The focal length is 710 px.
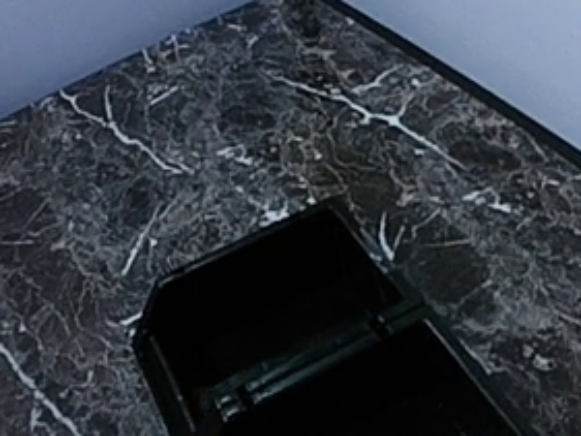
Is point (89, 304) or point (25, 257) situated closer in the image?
point (89, 304)

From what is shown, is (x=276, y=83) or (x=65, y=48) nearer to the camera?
(x=276, y=83)

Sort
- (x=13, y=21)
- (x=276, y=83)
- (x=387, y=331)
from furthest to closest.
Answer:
(x=13, y=21) → (x=276, y=83) → (x=387, y=331)

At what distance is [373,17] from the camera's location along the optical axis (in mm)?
868

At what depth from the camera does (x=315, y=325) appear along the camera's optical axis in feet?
1.719

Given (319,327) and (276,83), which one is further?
(276,83)

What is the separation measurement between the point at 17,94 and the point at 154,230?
391mm

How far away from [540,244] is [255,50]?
44.4 centimetres

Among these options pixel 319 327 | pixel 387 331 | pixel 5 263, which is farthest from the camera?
pixel 5 263

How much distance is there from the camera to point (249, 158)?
2.253ft

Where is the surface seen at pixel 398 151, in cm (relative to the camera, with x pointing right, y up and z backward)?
(10.0, 6.2, -65.3)

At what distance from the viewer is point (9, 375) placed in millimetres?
547

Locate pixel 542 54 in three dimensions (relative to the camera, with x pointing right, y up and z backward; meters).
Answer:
(0.232, 0.154, -0.618)

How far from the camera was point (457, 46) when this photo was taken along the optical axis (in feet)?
2.419

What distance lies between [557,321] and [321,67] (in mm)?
419

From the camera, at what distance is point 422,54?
79.4 cm

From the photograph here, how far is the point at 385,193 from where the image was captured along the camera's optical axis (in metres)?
0.615

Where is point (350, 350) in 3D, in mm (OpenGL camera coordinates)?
(34, -77, -406)

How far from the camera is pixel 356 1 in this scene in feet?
2.918

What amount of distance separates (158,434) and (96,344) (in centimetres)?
10.8

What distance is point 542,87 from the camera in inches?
25.20

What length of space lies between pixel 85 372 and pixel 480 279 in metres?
0.315

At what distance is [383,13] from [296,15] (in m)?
0.114
